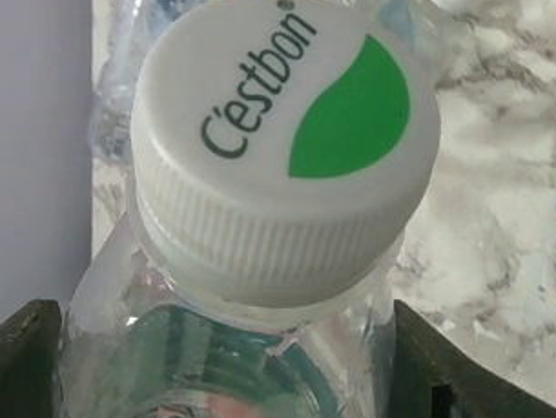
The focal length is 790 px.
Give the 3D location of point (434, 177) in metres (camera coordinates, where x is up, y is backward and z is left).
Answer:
(0.016, -0.421, -0.083)

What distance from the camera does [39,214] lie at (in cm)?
80.9

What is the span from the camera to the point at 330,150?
0.09 meters

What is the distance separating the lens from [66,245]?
836mm

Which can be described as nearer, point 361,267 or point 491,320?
point 361,267

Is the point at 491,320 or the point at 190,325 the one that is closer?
the point at 190,325

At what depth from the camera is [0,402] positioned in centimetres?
10.0

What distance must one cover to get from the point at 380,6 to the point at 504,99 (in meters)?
0.07

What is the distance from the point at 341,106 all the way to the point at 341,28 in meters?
0.01

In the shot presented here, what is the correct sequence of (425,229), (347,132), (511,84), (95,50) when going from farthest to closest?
(95,50) → (425,229) → (511,84) → (347,132)

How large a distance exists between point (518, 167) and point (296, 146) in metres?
0.31

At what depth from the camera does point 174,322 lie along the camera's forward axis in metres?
0.12

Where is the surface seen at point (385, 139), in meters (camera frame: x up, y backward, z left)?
(0.008, -0.092, -0.012)

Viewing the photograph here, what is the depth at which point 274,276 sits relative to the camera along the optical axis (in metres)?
0.09

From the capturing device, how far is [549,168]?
0.36 metres

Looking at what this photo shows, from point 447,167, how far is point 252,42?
329mm

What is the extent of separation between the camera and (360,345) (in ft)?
0.42

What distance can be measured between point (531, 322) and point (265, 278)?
1.038ft

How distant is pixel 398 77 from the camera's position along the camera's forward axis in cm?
9.8

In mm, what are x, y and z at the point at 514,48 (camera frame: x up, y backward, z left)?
(75, -371, -110)

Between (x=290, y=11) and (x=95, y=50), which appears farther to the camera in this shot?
(x=95, y=50)

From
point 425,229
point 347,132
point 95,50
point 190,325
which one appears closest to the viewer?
point 347,132

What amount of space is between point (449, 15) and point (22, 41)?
0.50 metres
